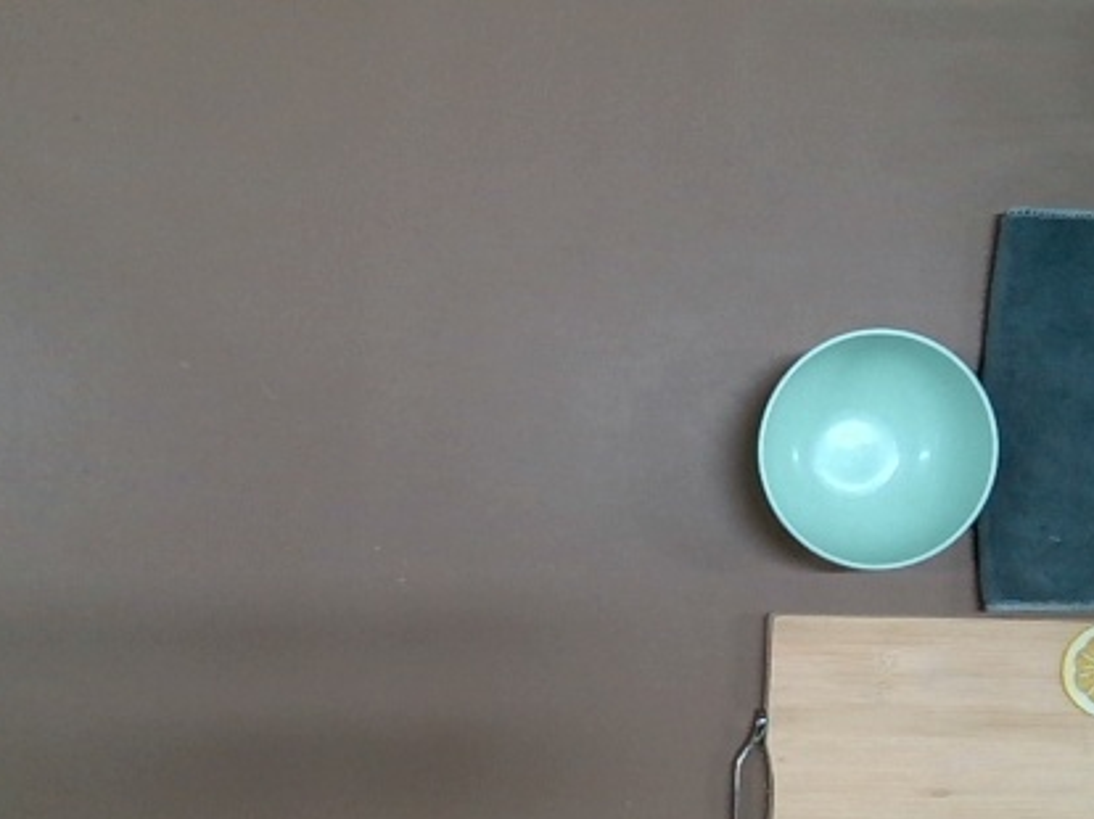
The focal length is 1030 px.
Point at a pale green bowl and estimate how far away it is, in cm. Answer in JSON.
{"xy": [881, 421], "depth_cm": 60.0}
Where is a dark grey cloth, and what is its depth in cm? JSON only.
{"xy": [1092, 289], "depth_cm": 60.1}
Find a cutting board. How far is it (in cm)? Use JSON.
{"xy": [957, 804], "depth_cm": 61.8}
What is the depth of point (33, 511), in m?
0.630
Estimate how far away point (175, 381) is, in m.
0.622
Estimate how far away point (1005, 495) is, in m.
0.612
